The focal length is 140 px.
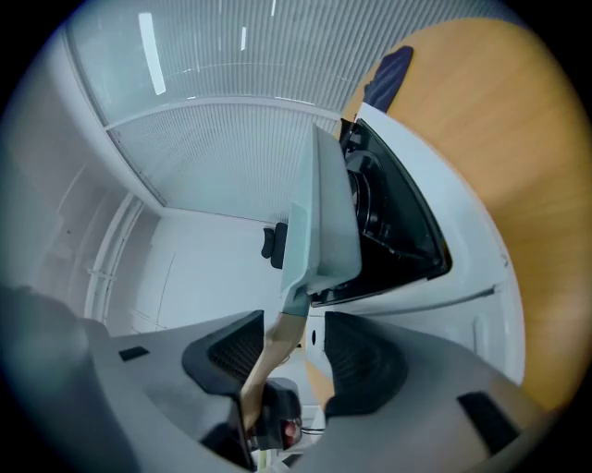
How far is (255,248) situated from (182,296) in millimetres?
921

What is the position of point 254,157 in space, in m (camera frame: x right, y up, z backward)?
(-0.254, 0.481, -0.742)

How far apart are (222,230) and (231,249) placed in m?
0.24

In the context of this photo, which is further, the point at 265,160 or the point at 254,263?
the point at 254,263

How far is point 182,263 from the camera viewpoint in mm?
1213

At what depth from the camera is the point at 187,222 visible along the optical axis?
134.4cm

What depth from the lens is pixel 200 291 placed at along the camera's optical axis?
3.855ft

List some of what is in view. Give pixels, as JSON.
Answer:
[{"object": "handle", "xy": [276, 344]}]

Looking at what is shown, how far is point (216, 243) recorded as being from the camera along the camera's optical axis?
1.35m

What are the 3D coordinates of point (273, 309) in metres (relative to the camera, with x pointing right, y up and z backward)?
(-0.240, -0.702, -1.289)

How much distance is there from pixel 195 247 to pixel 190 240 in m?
0.11

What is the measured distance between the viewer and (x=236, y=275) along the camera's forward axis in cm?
130.3

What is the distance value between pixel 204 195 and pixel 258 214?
0.52 meters

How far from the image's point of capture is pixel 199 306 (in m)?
1.13

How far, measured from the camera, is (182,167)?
77.8 centimetres

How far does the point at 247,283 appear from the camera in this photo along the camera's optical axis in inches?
51.52

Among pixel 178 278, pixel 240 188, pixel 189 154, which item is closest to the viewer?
pixel 189 154

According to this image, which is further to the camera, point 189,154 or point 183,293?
point 183,293
